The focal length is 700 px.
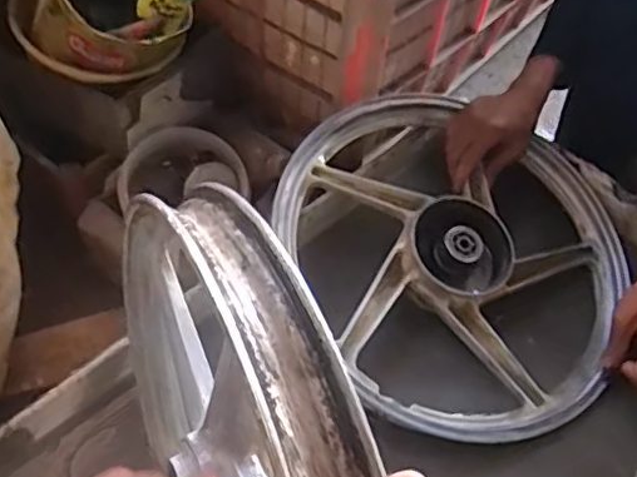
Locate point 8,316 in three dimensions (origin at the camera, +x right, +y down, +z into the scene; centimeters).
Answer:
(-33.5, 8.4, 76.1)

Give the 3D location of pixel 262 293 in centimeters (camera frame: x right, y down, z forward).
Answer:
(-3.1, 3.0, 38.6)

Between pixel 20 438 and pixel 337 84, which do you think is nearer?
pixel 20 438

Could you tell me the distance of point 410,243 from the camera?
81.6 cm

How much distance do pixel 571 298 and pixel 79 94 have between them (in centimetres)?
63.2

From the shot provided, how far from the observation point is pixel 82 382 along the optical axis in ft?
2.34

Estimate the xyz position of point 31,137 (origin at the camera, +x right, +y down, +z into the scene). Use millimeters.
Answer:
(-336, -119, 832)

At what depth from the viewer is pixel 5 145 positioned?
29.87 inches

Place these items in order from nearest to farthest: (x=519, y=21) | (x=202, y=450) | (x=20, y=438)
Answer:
(x=202, y=450), (x=20, y=438), (x=519, y=21)

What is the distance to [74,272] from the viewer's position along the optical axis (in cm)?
90.9

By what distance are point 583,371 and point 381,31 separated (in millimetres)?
460

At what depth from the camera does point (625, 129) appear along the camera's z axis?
3.357 ft

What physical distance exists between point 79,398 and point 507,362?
0.47 metres

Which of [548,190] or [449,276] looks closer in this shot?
[449,276]

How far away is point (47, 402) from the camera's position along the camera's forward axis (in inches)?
27.16

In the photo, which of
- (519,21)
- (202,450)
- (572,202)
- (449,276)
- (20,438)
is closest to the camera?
(202,450)

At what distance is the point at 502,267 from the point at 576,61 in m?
0.34

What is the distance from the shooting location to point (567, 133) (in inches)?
40.14

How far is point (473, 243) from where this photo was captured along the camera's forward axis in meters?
0.81

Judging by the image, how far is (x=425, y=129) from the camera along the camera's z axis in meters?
0.96

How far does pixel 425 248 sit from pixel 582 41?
39.1 cm

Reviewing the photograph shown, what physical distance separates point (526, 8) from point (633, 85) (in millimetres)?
314

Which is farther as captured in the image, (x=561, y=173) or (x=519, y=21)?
(x=519, y=21)
